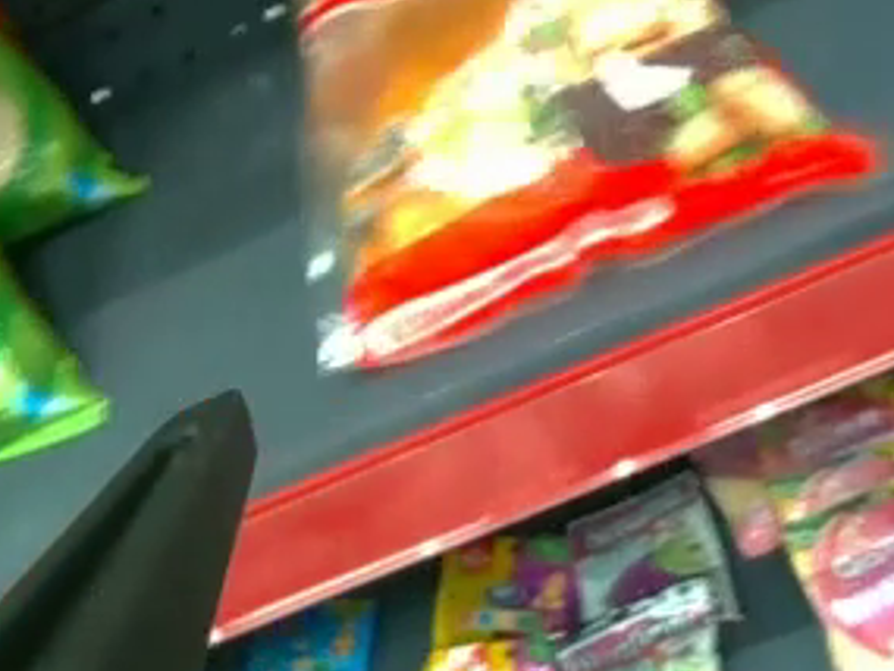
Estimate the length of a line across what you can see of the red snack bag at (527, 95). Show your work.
Actual size ≈ 15.6 cm
Edge pixels: (304, 133), (768, 56)
Apparent size = √((768 - 304)² + (133 - 56)²) = 470 px
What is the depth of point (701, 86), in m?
0.31
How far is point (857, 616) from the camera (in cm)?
65.0
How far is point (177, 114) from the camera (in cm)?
49.8
